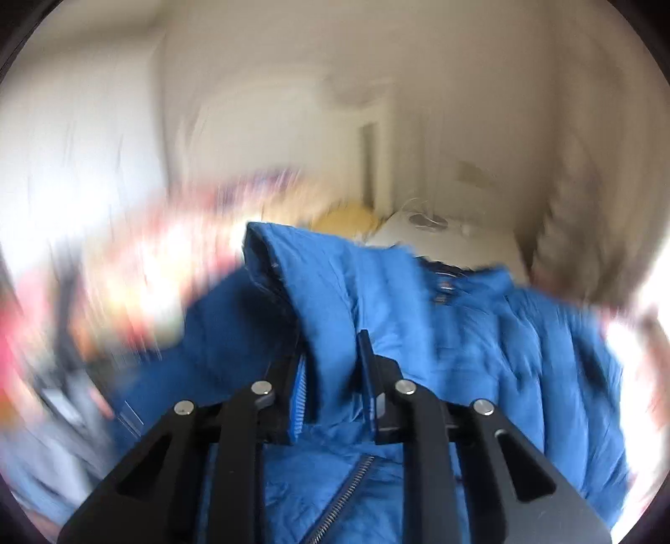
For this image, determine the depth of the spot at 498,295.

25.1 cm.

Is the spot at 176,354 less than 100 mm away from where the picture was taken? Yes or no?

No.

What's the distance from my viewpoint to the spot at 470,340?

19.1 cm.

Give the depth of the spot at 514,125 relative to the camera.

64.1 cm.

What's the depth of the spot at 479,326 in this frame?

20.2 cm.

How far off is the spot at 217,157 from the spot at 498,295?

154.5 cm.

